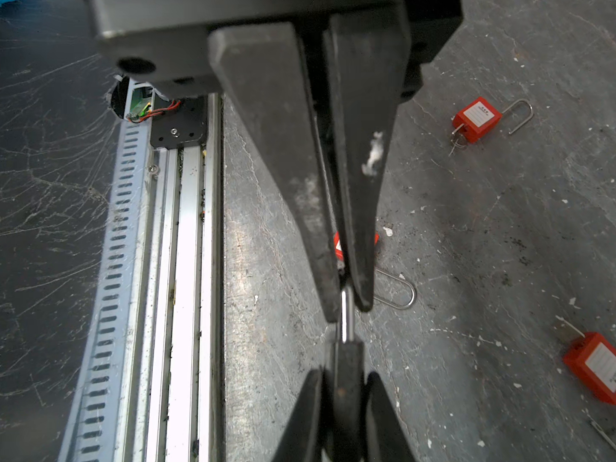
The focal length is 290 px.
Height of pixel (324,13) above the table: 274 mm
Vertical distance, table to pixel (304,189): 249 mm
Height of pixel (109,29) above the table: 278 mm
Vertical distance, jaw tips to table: 213 mm
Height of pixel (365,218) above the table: 241 mm
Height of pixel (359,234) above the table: 238 mm
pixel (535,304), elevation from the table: 0 mm
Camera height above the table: 320 mm
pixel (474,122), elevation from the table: 21 mm
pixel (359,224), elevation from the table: 240 mm
